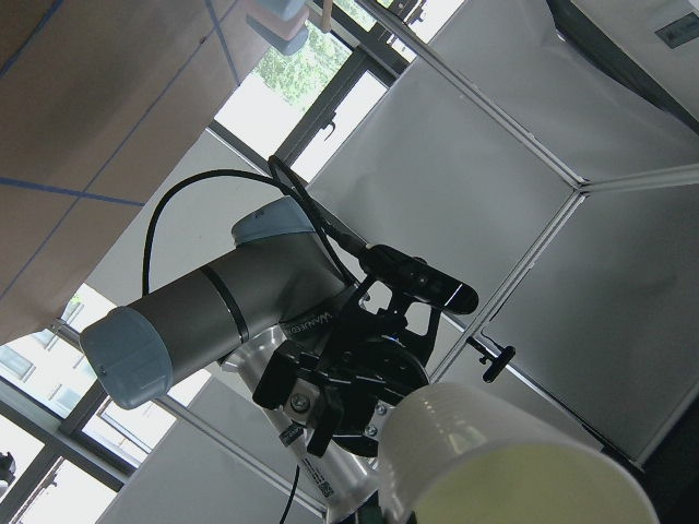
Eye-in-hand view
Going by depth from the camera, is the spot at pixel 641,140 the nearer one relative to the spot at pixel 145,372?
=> no
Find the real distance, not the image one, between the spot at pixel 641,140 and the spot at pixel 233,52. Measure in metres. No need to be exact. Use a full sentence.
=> A straight line from the spot at pixel 641,140 to the spot at pixel 233,52 would be 2.7 meters long.
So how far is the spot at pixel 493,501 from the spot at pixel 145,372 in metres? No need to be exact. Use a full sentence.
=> The straight-line distance between the spot at pixel 493,501 and the spot at pixel 145,372 is 0.3 meters.
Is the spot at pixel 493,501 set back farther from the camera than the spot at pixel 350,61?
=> no
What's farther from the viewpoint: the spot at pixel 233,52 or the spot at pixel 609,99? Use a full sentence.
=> Between the spot at pixel 233,52 and the spot at pixel 609,99, the one lying at greater depth is the spot at pixel 609,99.
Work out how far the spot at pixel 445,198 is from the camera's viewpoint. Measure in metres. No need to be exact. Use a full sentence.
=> The depth at the spot at pixel 445,198 is 2.7 meters.
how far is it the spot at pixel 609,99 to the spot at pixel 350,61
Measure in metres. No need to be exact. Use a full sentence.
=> The distance from the spot at pixel 609,99 to the spot at pixel 350,61 is 1.5 meters.
